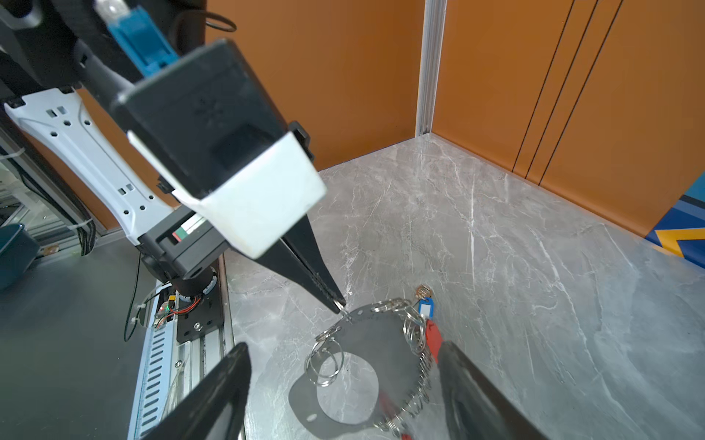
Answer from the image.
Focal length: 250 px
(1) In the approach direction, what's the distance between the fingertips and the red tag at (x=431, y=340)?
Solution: Something like 0.02 m.
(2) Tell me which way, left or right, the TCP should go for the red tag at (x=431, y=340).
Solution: Right.
